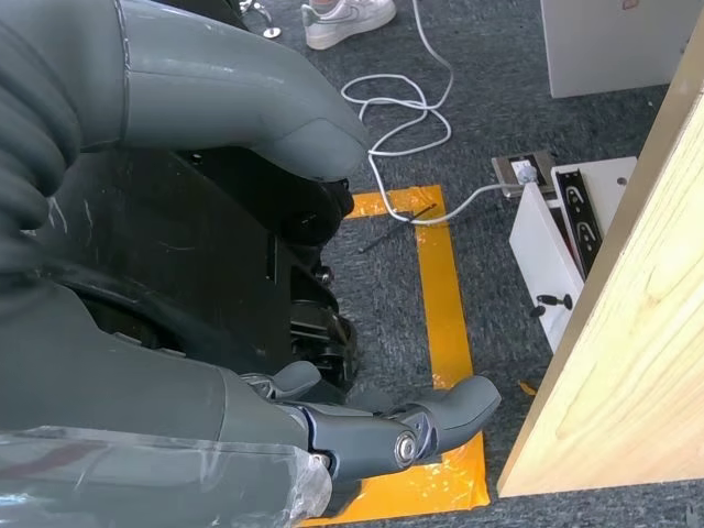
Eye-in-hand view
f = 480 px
Relative to the camera, point column 525, row 358 sits at a depth of 721 mm.
The distance from the camera to point column 655, row 179 comes out to 165 mm.
Comparing how far point column 651, row 259 and point column 356, row 79 are from the camera, the nearer is point column 651, row 259.
As far as I can tell, point column 450, row 217 is 897 mm from the camera.
Straight-line distance, point column 651, row 259 to point column 646, row 352: 105 mm.
The distance from the camera to point column 321, row 229 comes out to 437 mm.
Looking through the camera, point column 646, row 352 is about 277 mm away.
Point column 450, row 217 and point column 525, row 358 are 304 mm apart.
